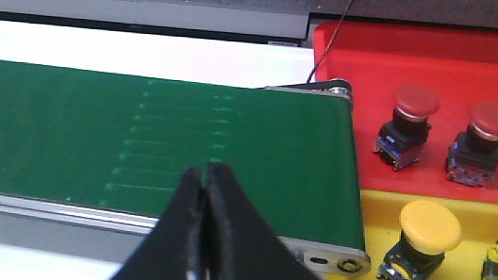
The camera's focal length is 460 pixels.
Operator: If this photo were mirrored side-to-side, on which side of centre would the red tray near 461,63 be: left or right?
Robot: left
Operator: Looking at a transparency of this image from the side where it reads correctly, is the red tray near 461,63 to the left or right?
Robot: right
